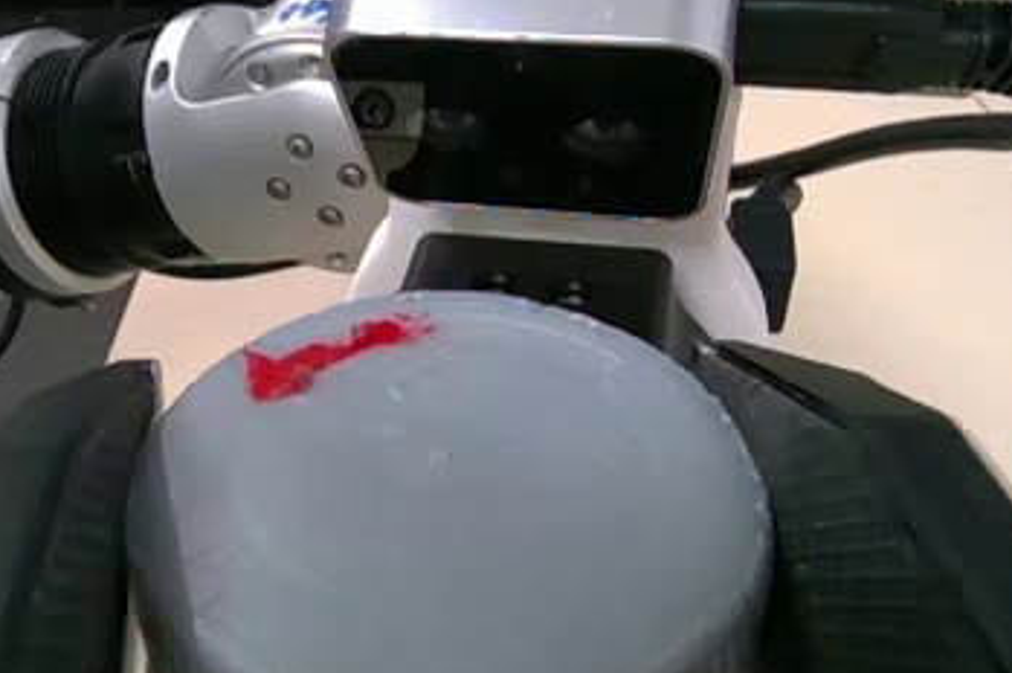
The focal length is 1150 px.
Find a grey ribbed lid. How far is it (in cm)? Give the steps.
Pixel: (453, 578)
Endpoints: (134, 556), (766, 556)
Apparent size = 766 - 134 = 632 px
Physical size ≈ 4.4 cm
Depth = focal length * physical size / apparent size = 1150 * 4.4 / 632 = 8.0 cm
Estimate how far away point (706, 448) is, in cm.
8.6
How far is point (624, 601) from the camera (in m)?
0.075
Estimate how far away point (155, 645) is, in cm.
7.9
